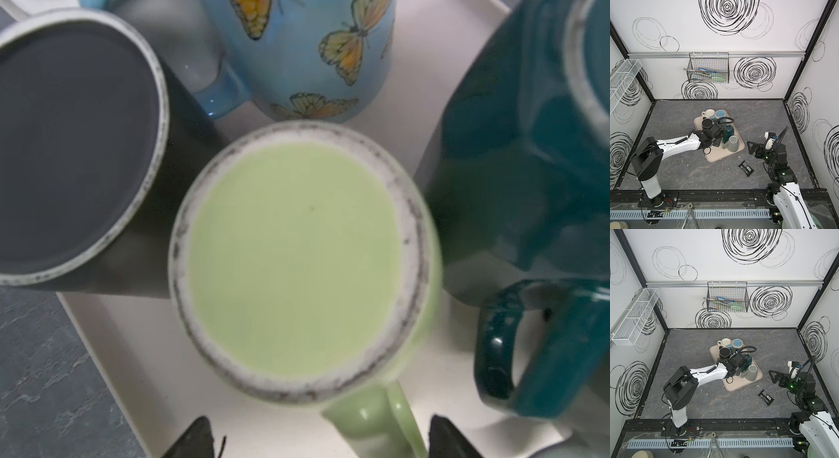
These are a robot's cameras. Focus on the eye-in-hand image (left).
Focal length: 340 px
fingers to the black mug @ (42, 152) how far
In centimeters, please. Leave out the unit.
Answer:
10.9
How far ahead along the tool axis is the blue butterfly mug @ (302, 10) from the TCP? In centimeters, please. Leave out the unit.
Answer:
7.3
Say whether I should move up or down, in my camera's view, to point at the light green mug @ (293, 255).
Answer:
up
Left/right offset of the light green mug @ (293, 255) with respect to the end effector? In centimeters, please.
Answer:
0.6 left
Distance and direction, both horizontal and vertical, from the gripper's aim to the blue butterfly mug @ (302, 10)? In centimeters, please.
Answer:
0.5 left / 10.1 up
Checking: how far is the light green mug @ (293, 255) from my camera right now? In centimeters, please. Leave out the unit.
Answer:
7.3
